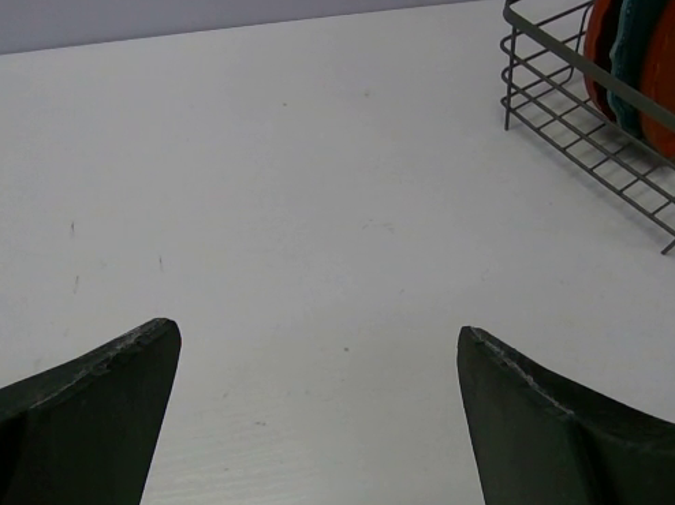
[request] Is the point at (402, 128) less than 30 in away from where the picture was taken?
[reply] Yes.
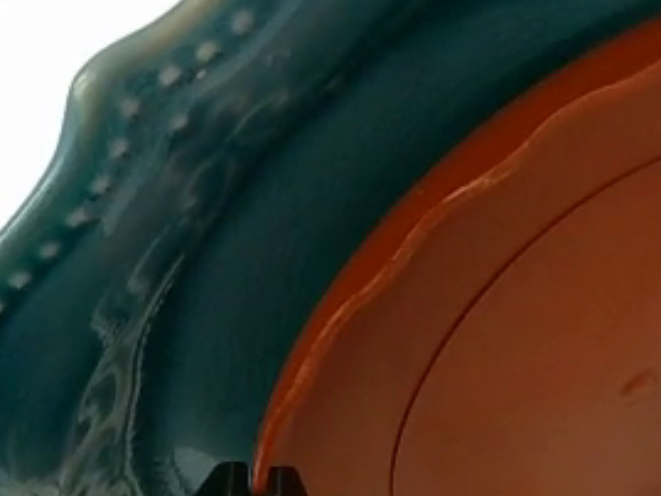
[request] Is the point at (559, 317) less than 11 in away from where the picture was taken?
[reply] Yes.
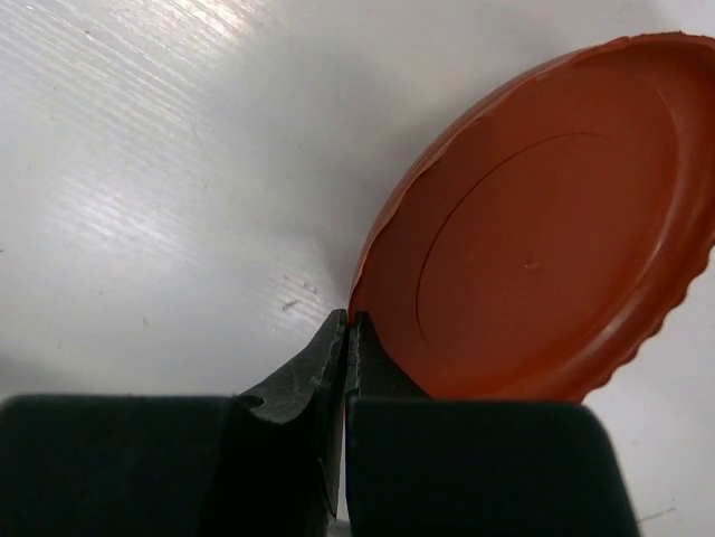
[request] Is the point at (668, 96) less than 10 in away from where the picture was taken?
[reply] Yes.
